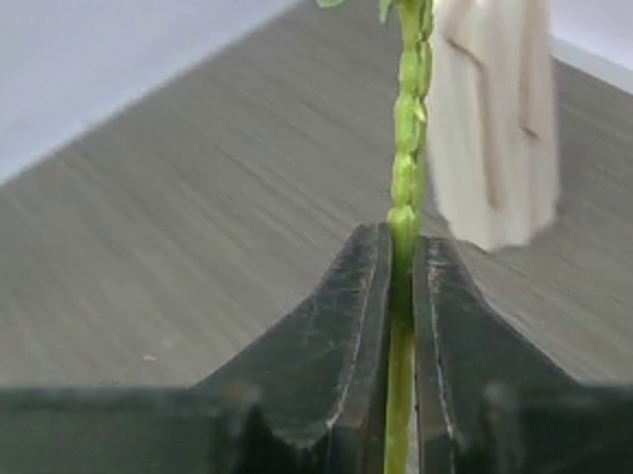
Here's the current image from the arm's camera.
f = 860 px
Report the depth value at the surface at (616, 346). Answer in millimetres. It's roughly 484 millimetres from the lens.
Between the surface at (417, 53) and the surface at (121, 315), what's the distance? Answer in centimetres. Best guess: 48 centimetres.
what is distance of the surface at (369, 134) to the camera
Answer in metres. Close to 0.65 metres.
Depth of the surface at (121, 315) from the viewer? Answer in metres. It's 0.59 metres away.
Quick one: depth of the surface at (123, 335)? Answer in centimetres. 58 centimetres or so.
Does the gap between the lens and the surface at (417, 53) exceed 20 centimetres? no
